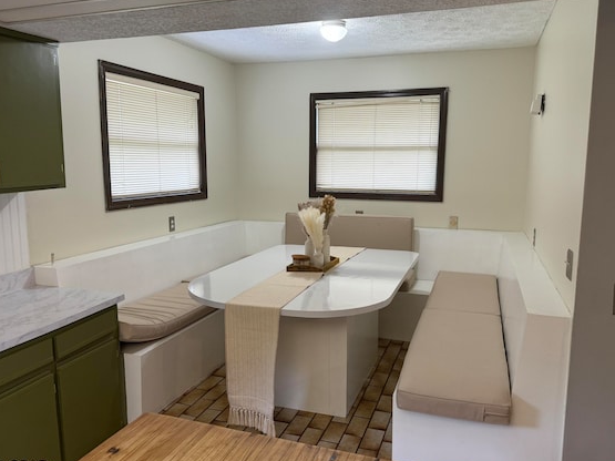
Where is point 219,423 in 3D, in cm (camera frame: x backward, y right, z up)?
(-266, -49, -108)

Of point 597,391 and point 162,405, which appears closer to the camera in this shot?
point 597,391

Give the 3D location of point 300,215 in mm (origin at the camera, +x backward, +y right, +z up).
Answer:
(-3037, -42, 96)

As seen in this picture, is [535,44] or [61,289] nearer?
[61,289]

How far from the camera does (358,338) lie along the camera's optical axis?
9.79 feet

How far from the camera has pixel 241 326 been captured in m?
2.41

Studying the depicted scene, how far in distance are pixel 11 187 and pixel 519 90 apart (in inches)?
148

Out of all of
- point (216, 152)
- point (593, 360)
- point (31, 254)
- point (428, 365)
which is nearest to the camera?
point (593, 360)

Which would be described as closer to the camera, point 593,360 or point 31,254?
point 593,360

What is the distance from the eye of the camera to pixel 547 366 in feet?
6.00

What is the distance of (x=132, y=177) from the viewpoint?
3488mm

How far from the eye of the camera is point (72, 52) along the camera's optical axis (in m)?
2.89

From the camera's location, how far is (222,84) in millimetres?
4607

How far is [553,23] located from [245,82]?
292 cm

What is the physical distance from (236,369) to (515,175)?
2.97 meters

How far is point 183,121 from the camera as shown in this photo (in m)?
4.05

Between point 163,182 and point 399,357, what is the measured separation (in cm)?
231

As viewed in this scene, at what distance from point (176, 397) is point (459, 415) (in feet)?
5.81

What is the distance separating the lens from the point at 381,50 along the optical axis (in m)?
4.10

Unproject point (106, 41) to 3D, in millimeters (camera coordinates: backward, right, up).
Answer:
(-3131, -1321, 1245)

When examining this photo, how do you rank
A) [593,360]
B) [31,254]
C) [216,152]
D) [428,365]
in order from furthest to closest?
[216,152], [31,254], [428,365], [593,360]

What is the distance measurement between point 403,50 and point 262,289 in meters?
2.62

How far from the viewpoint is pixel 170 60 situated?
12.5 feet
